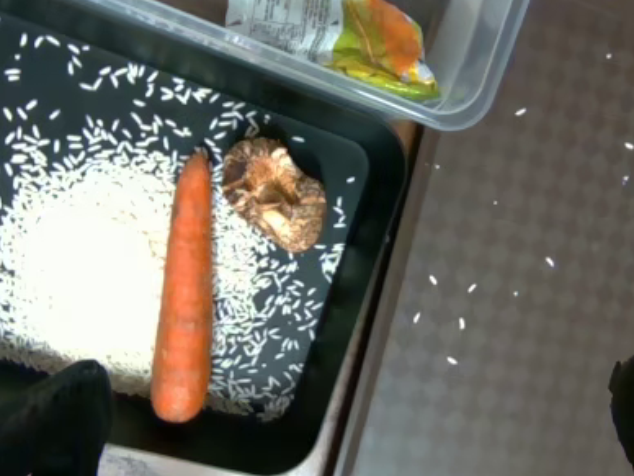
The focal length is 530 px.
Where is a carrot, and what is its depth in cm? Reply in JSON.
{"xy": [187, 306], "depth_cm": 26.3}
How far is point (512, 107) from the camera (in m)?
0.321
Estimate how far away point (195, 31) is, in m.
0.191
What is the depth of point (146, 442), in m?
0.262
